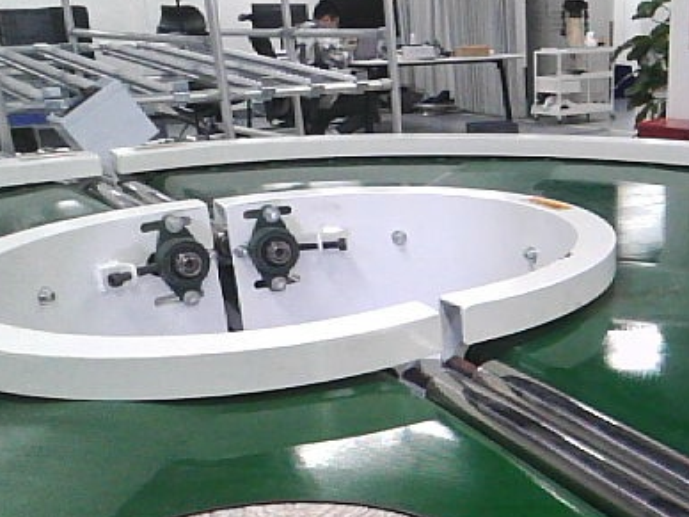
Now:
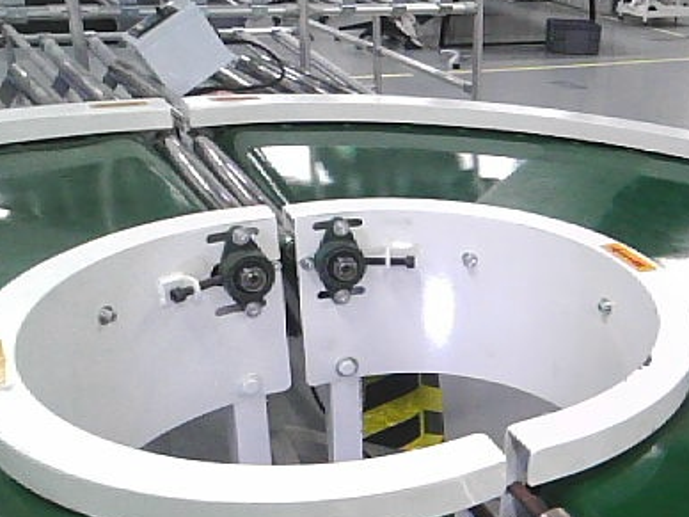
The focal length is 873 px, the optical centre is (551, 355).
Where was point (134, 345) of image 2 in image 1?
[73, 328]
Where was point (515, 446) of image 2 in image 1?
[448, 312]
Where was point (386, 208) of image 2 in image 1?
[313, 195]
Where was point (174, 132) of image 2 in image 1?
[104, 179]
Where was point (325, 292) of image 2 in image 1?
[261, 281]
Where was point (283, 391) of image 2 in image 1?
hidden
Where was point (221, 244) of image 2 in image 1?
[155, 233]
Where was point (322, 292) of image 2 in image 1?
[258, 281]
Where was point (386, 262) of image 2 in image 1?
[318, 246]
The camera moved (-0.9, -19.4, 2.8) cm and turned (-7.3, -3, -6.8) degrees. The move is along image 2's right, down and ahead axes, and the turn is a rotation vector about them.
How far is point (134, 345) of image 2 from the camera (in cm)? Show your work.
In image 1: (73, 328)
Lens distortion: small
Without the rotation = (73, 328) rotated by (7.3, 3, 6.8) degrees = (137, 165)
Shift in y = 165 - 345 = -180 px
Pixels from centre = 165 - 355 = -190 px
Depth = (focal length * move down - pixels from centre * move ahead) / shift = (873 * (-19.4) - (-190) * 2.8) / (-180) = (-16936.2 - (-532)) / (-180) = -16404.2 / (-180) = 91.1 cm
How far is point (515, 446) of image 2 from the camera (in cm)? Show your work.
In image 1: (448, 312)
Lens distortion: small
Without the rotation = (448, 312) rotated by (7.3, 3, 6.8) degrees = (505, 190)
Shift in y = 190 - 446 = -256 px
Pixels from centre = 190 - 355 = -165 px
Depth = (focal length * move down - pixels from centre * move ahead) / shift = (873 * (-19.4) - (-165) * 2.8) / (-256) = (-16936.2 - (-462)) / (-256) = -16474.2 / (-256) = 64.4 cm
